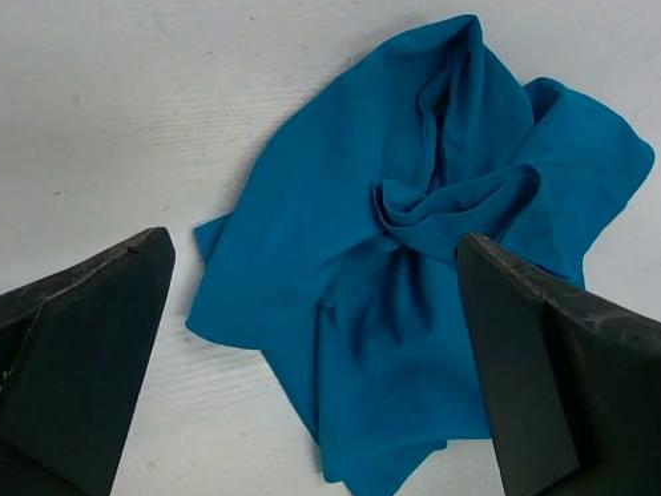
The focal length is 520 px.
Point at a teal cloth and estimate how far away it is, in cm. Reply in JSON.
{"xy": [424, 146], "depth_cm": 32.3}
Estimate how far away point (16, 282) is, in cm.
27.3
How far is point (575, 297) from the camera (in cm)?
9.4
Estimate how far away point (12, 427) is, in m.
0.078
